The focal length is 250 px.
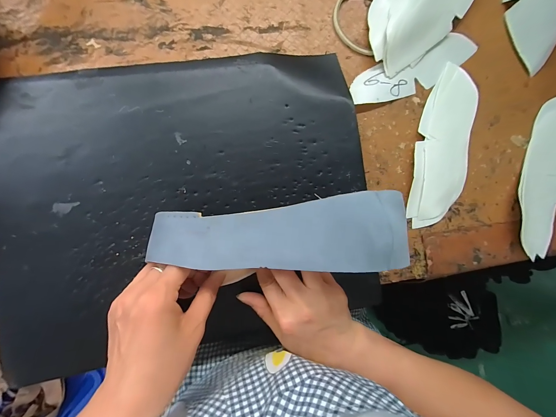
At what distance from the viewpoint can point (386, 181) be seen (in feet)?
1.07

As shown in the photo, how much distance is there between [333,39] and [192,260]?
318 millimetres

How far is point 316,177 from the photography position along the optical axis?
294 mm

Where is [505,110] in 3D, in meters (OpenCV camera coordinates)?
(0.319, -0.137, 0.344)

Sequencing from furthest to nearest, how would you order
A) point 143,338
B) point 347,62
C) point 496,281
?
point 496,281, point 347,62, point 143,338

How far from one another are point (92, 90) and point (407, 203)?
15.41 inches

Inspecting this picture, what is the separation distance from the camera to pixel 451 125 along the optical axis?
32.2 centimetres

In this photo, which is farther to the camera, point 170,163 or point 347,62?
point 347,62

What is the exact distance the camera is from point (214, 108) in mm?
275

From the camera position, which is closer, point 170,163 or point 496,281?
point 170,163

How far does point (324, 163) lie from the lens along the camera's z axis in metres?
0.29

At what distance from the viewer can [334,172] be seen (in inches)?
11.65

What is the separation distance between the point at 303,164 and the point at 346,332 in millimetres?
188

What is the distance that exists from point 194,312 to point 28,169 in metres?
0.23

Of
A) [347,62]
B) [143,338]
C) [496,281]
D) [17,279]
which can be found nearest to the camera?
[143,338]

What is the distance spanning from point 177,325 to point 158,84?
0.25 metres

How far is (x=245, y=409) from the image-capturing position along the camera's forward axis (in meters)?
0.20

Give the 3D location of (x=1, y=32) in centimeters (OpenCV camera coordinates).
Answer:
(-29.8, -19.0, 26.5)

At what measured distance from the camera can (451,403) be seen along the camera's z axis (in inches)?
10.15

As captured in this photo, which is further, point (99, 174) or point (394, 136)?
point (394, 136)

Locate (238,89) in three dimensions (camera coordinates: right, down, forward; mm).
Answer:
(-45, -135, 279)

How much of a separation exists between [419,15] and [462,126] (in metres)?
0.15

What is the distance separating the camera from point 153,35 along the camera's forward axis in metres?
0.29
